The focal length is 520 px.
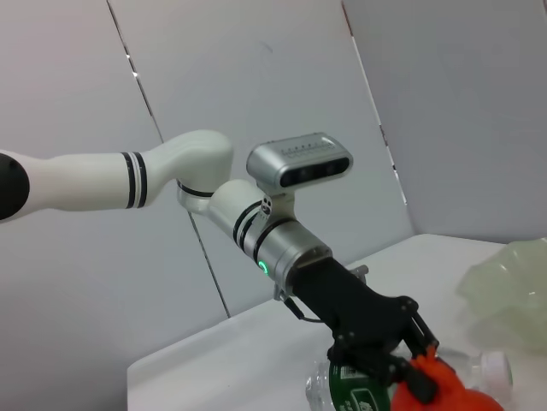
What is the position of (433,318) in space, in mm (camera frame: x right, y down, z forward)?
(187, 135, 633)

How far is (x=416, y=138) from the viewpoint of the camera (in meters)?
0.915

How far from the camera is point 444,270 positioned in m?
0.783

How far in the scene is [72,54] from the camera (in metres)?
0.811

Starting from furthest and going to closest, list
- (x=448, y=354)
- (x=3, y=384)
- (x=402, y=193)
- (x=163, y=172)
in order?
(x=402, y=193), (x=3, y=384), (x=163, y=172), (x=448, y=354)

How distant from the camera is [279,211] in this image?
0.510 meters

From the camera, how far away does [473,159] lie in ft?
2.668

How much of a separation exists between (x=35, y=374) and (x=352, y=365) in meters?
0.604

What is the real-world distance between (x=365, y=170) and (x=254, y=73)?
277 millimetres

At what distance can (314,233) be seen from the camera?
0.964 meters

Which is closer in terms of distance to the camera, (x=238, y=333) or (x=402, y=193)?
(x=238, y=333)

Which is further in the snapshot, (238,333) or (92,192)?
(238,333)

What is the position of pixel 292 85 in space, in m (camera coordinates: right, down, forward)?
(0.024, -0.218, 0.932)

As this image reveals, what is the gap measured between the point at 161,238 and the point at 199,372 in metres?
0.250

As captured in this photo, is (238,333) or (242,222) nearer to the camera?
(242,222)

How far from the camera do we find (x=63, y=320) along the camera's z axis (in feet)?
2.724

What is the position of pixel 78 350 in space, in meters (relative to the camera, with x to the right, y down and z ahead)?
(-0.323, 0.231, 0.839)

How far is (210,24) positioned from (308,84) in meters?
0.200

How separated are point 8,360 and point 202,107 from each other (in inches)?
19.82

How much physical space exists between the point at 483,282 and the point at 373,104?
19.78 inches

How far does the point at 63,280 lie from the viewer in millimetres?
828

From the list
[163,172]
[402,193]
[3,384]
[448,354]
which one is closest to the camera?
[448,354]

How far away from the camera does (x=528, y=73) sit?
670 mm
